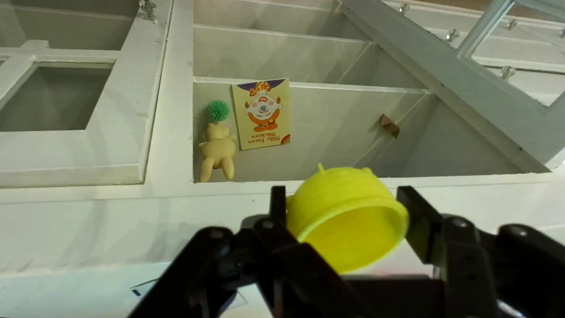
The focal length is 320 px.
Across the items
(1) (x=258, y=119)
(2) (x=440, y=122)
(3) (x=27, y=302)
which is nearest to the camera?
(3) (x=27, y=302)

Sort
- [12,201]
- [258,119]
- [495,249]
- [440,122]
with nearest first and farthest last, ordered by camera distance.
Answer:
1. [495,249]
2. [12,201]
3. [258,119]
4. [440,122]

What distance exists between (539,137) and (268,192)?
1.326 feet

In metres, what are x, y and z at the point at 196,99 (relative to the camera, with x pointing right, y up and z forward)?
(-0.155, 0.109, 0.571)

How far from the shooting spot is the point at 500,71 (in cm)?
69.6

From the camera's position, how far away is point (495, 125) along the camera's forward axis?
0.509 metres

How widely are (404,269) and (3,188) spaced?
1.205 feet

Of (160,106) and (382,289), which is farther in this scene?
(160,106)

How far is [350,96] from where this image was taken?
0.637m

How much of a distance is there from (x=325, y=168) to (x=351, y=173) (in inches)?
23.51

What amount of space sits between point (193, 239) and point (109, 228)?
0.512 ft

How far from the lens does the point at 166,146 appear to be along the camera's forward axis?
1.181 ft

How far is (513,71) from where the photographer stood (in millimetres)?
670

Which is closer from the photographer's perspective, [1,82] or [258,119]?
[1,82]

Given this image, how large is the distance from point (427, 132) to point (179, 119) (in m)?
0.558

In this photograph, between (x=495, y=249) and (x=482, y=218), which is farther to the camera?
(x=482, y=218)

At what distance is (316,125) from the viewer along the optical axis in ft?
2.176

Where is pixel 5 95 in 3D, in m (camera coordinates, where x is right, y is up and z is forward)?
(-0.319, 0.075, 0.370)

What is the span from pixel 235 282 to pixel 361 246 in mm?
80

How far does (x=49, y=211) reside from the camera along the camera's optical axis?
238 mm

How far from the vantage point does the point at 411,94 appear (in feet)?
2.179

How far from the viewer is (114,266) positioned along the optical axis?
0.215 m

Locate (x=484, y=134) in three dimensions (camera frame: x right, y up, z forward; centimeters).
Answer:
(34.3, 4.6, 55.6)
